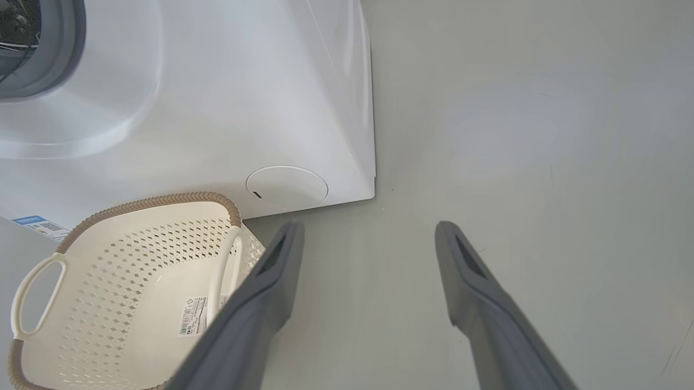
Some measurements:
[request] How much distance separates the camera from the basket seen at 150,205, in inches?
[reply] 17.4 inches
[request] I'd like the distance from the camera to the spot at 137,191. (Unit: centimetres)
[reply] 46.2 centimetres
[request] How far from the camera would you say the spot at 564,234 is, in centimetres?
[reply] 38.6 centimetres
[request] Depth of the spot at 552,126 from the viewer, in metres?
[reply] 0.462 metres
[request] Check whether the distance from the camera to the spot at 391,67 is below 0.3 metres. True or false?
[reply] false
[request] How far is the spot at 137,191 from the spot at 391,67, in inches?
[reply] 19.2 inches
